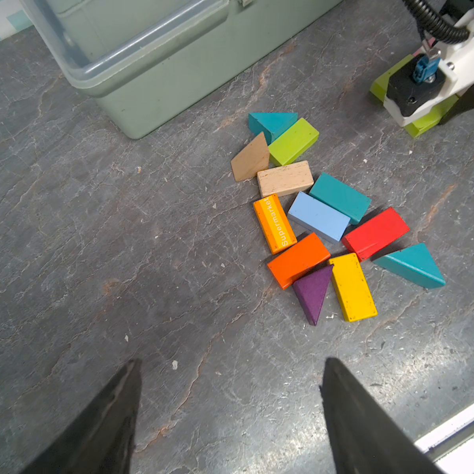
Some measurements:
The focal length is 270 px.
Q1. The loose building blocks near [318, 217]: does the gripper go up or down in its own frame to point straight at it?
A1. down

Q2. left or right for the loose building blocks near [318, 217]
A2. right

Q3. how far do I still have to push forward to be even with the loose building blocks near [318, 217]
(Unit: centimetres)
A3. 19.8 centimetres

